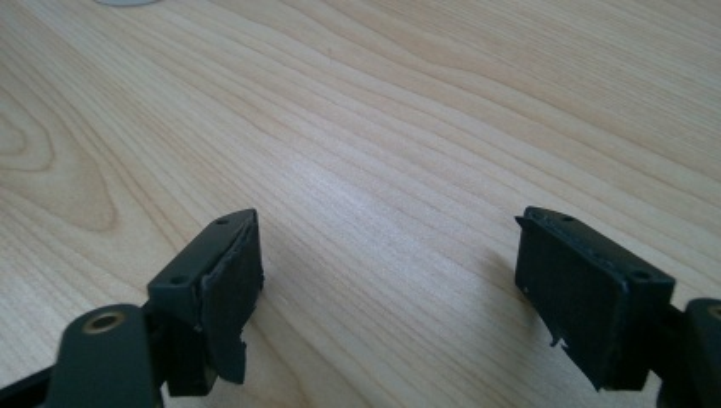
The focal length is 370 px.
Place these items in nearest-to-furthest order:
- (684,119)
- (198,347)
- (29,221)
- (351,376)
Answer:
(198,347) < (351,376) < (29,221) < (684,119)

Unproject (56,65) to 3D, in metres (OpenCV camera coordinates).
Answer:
(-0.122, -0.056, 0.148)

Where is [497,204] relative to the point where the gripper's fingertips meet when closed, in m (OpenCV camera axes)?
(0.035, -0.006, 0.005)

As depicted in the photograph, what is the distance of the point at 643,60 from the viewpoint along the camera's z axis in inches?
5.99

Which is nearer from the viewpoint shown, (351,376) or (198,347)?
(198,347)

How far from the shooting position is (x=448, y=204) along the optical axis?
4.61 inches

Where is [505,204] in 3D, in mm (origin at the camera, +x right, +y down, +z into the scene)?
(46, 0, 117)

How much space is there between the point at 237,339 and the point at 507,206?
3.45 inches

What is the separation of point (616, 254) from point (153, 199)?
0.123 metres

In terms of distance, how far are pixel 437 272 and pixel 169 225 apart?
0.269 feet

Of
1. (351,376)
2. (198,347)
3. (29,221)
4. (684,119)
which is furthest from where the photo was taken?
(684,119)

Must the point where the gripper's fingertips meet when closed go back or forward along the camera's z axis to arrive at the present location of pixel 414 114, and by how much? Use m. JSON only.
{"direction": "forward", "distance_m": 0.023}

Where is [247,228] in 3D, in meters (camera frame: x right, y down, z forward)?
(-0.024, 0.005, 0.080)

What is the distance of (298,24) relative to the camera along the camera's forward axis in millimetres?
162

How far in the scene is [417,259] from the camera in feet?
0.353

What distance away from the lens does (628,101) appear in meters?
0.141

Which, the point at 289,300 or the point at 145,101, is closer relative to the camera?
the point at 289,300

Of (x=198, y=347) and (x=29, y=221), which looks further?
(x=29, y=221)

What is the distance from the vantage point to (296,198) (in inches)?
4.64

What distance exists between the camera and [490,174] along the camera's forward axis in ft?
0.404

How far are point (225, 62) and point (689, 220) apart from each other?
0.174 meters

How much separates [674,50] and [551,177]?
0.095 m

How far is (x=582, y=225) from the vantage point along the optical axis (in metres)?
0.077

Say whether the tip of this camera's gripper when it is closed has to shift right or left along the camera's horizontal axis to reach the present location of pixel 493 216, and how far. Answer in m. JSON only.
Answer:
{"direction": "right", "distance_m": 0.033}

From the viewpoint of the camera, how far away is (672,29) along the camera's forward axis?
162 mm

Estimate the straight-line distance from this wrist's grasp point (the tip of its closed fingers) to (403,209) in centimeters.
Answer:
0.8

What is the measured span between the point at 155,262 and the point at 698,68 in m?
0.214
